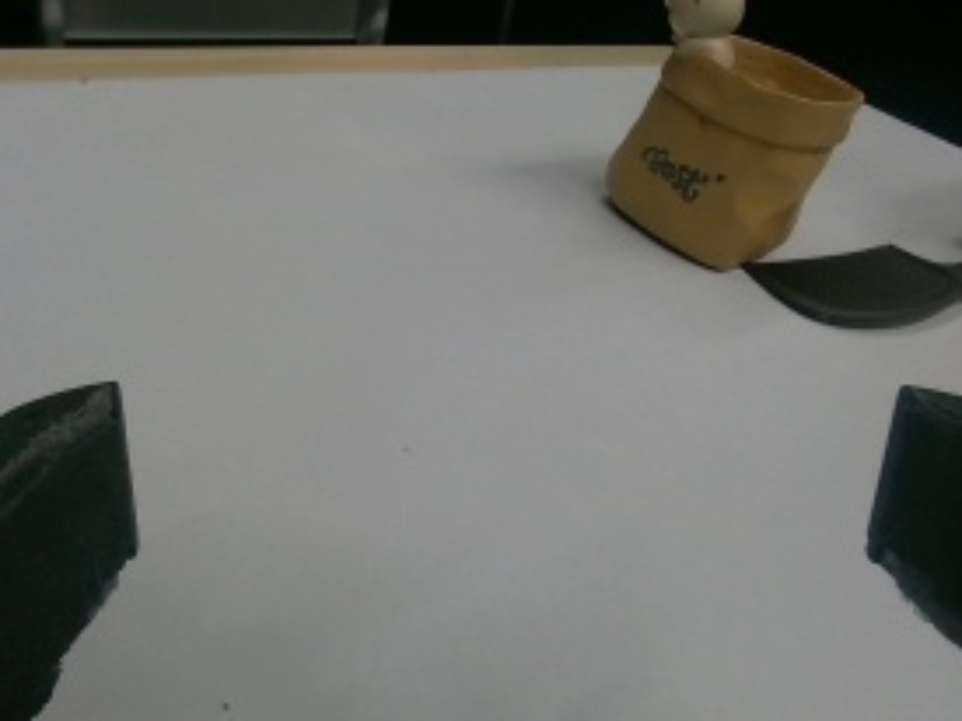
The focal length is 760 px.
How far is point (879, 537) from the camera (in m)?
0.088
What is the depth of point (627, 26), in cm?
161.3
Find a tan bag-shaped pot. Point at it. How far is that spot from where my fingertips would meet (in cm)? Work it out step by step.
Where the fingertips would meet: at (498, 410), depth ≈ 11.4 cm
Tan bag-shaped pot: at (718, 159), depth ≈ 30.0 cm
Forward = object depth - fingertip depth = 30.0 - 11.4 = 18.6 cm
Right of the fingertips ≈ 10.3 cm
Down from the fingertips ≈ -8.7 cm
Straight-line distance = √(forward² + right² + down²) = √(18.6² + 10.3² + (-8.7)²) = 23.0 cm
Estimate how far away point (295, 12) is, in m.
1.745
